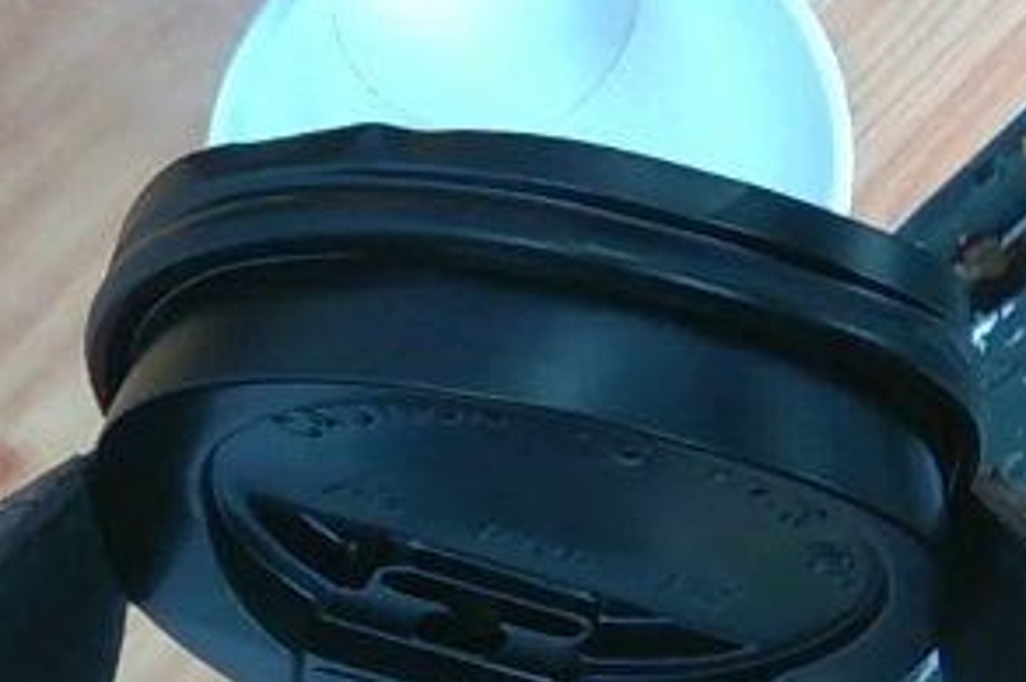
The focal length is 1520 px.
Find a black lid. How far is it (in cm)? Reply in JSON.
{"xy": [544, 442], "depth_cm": 11.3}
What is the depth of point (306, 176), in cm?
11.4
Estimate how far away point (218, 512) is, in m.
0.130
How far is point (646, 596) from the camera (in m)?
0.130
